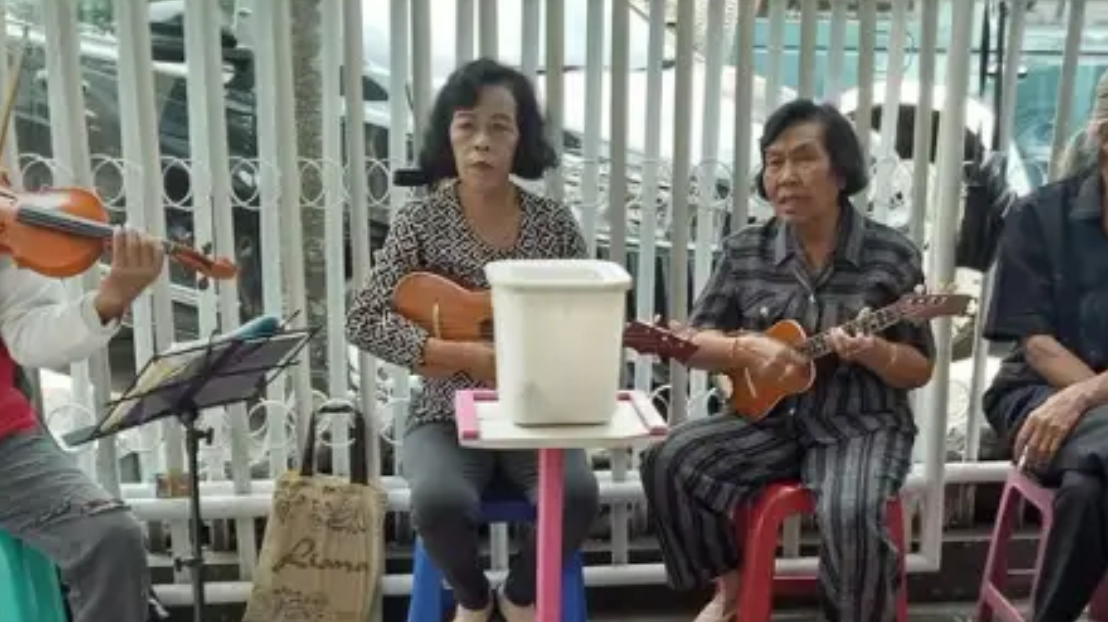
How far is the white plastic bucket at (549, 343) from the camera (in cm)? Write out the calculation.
Edge pixels: (558, 259), (558, 426)
Physical size ≈ 25.6 cm
Size in pixels = 426 − 259 = 167 px
Focal length ≈ 1480 px
Distance from the camera = focal length × physical size / size in pixels = 1480 × 25.6 / 167 = 226.9 cm
